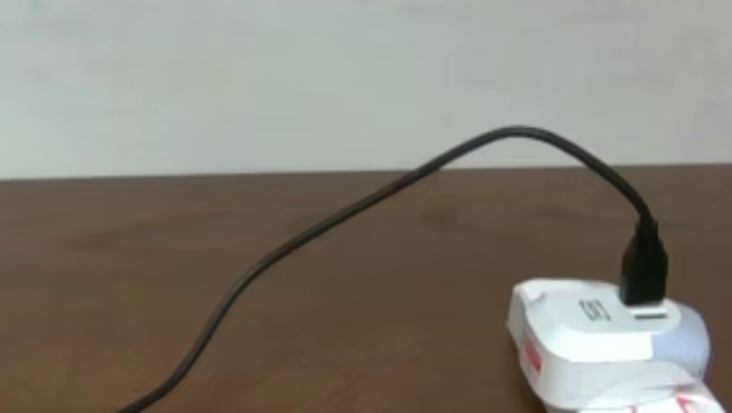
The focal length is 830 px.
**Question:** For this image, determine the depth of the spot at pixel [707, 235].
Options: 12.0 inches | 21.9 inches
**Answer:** 21.9 inches

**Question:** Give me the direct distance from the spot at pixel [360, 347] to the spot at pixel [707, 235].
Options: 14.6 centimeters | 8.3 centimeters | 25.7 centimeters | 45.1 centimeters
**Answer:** 25.7 centimeters

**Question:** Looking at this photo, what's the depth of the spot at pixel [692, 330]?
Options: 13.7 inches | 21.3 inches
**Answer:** 13.7 inches

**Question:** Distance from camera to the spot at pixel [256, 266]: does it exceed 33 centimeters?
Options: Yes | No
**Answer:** Yes

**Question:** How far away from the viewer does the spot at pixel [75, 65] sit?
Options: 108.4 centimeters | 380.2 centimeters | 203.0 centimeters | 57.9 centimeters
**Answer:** 57.9 centimeters

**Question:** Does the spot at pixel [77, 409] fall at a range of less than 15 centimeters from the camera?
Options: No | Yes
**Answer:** No

